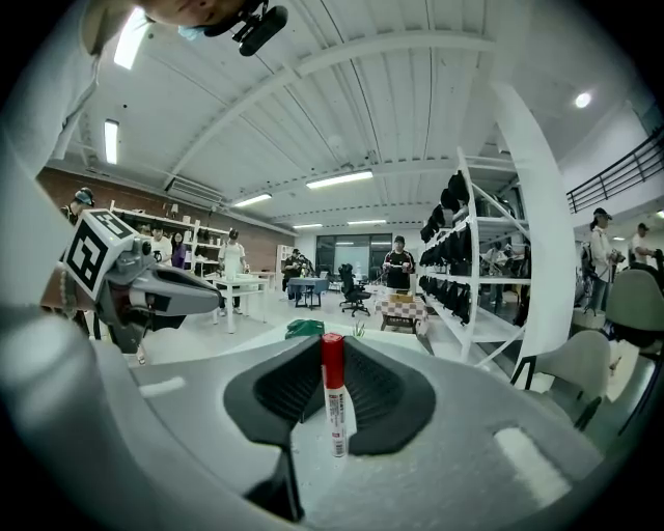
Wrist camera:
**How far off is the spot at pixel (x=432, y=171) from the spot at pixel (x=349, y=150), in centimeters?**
Close to 139.0 centimeters.

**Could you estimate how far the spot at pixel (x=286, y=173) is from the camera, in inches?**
Its depth is about 110.0 inches.

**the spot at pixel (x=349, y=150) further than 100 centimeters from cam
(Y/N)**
Y.

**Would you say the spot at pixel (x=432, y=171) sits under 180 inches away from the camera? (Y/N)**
Y.

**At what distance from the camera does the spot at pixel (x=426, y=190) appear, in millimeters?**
3015 millimeters or so.

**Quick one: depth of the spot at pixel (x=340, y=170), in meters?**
Roughly 2.660 meters.

